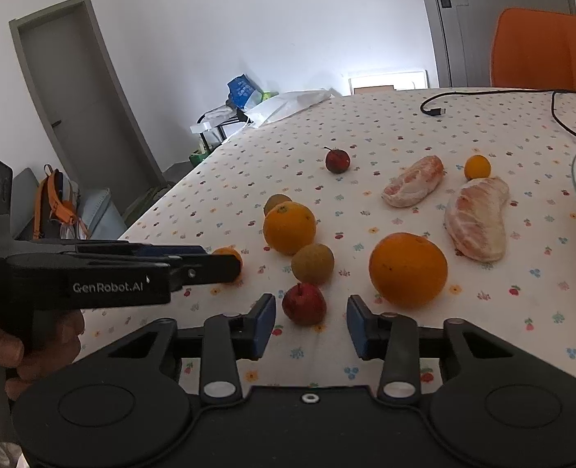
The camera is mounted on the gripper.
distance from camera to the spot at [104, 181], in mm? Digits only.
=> 2233
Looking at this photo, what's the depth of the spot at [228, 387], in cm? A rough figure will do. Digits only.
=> 6
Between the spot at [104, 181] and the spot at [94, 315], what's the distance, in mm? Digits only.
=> 2474
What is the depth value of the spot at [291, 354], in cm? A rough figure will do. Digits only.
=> 16
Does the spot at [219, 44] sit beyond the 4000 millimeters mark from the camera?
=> no
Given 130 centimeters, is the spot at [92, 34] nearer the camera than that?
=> no
